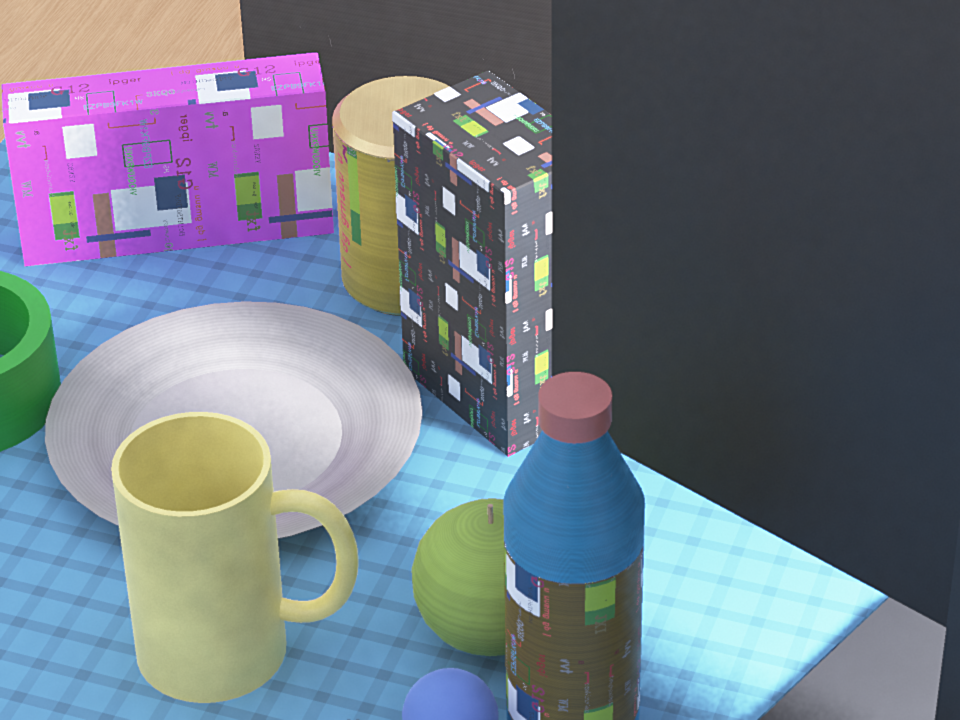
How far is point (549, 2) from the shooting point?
1.861 meters

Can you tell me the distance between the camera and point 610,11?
1.123 m

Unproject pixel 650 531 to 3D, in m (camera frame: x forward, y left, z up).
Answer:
(1.342, -0.083, -0.084)

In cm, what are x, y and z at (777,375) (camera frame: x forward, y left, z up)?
(116.5, -12.6, -0.7)

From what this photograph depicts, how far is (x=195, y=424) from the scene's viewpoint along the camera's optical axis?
1.239 meters

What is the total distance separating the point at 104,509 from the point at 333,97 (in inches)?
27.29

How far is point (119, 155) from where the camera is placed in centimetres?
148.0

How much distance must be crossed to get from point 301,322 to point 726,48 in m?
0.422

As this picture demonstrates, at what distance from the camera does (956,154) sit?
1.036m

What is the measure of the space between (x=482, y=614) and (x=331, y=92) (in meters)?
0.804

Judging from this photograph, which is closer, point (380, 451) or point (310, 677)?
point (310, 677)

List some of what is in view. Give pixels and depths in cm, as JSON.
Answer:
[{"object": "bottle", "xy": [573, 564], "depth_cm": 114.1}, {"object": "box", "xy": [477, 253], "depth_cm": 132.6}]

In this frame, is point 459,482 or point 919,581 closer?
point 919,581

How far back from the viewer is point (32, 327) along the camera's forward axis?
1.397 meters

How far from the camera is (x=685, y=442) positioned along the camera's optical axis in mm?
1229

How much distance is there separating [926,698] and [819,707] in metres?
0.049

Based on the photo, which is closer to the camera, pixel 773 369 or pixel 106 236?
pixel 773 369

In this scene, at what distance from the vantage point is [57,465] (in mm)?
1361
